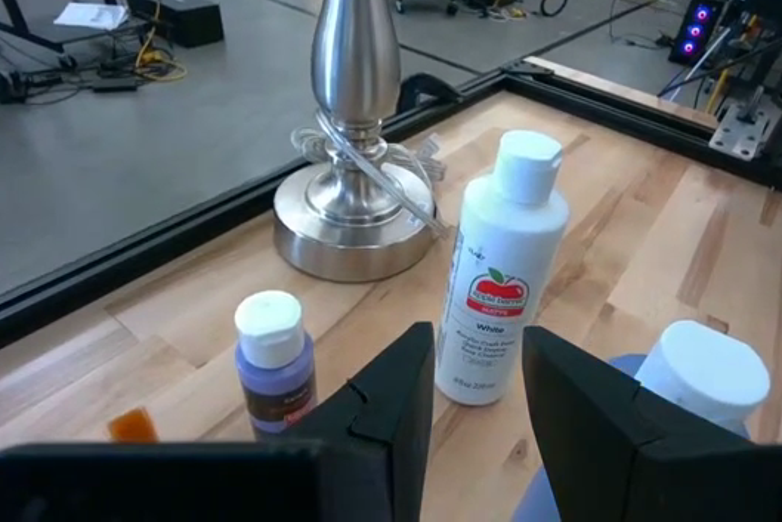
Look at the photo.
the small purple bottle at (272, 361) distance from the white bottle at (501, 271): 10.6 centimeters
